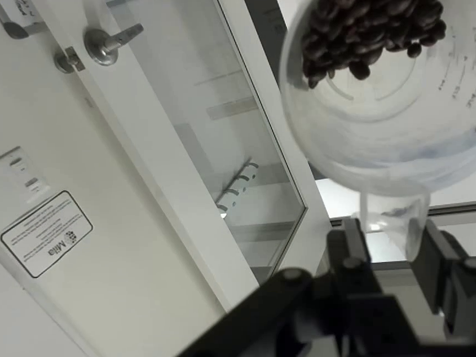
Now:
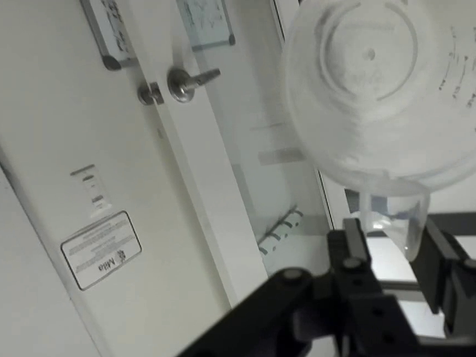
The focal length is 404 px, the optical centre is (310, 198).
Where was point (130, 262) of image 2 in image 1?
[83, 241]
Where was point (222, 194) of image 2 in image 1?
[169, 157]
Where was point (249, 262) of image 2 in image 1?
[210, 224]
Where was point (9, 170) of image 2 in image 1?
out of view
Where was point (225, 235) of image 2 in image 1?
[179, 199]
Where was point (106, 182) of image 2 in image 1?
[37, 163]
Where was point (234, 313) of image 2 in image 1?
on the gripper
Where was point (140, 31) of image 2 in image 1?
out of view
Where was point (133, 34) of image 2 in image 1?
out of view
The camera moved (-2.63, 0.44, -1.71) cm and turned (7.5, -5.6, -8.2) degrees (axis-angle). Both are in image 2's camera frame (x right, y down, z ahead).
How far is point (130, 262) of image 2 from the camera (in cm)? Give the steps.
In image 1: (83, 241)
Lens distortion: small
Without the rotation = (83, 241) rotated by (-7.5, 5.6, 8.2) degrees = (122, 263)
Shift in x = 122 - 130 = -8 px, too small to triangulate
Estimated depth ≈ 166.7 cm
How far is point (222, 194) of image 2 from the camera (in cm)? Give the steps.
In image 1: (169, 157)
Lens distortion: small
Without the rotation = (169, 157) rotated by (-7.5, 5.6, 8.2) degrees = (216, 194)
Shift in x = 216 - 222 = -6 px, too small to triangulate
Estimated depth ≈ 203.0 cm
